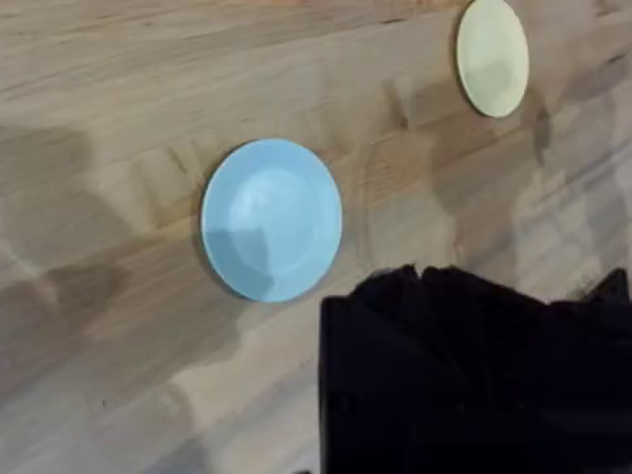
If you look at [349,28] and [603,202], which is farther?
[603,202]

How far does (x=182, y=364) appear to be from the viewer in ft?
1.02

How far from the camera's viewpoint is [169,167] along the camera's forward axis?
0.30 m

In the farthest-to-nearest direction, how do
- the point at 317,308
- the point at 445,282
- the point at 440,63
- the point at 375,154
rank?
the point at 440,63, the point at 375,154, the point at 317,308, the point at 445,282

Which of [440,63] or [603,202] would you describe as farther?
[603,202]

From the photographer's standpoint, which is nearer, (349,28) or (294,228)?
(294,228)

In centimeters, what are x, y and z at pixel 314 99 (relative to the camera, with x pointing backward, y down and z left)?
(-36.2, -10.4, 0.2)

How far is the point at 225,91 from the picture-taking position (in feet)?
1.05

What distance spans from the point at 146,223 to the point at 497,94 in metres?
0.37

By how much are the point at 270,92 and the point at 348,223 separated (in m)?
0.12

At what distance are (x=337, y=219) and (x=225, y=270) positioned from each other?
9.9cm

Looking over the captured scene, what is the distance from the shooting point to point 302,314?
36.5cm

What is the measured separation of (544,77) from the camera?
0.54 meters

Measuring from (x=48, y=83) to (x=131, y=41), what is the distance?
0.05m

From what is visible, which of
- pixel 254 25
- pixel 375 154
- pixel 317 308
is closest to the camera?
pixel 254 25

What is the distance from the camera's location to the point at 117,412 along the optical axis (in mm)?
287

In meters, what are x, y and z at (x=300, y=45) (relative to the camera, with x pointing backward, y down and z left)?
(-0.353, -0.141, 0.011)

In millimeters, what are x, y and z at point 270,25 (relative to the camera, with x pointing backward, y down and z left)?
(-338, -148, 32)

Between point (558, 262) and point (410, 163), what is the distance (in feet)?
0.92

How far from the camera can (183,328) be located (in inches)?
12.21

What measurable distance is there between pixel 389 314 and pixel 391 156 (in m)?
0.27

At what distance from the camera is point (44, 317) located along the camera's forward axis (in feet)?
0.86

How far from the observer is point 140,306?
29.3cm
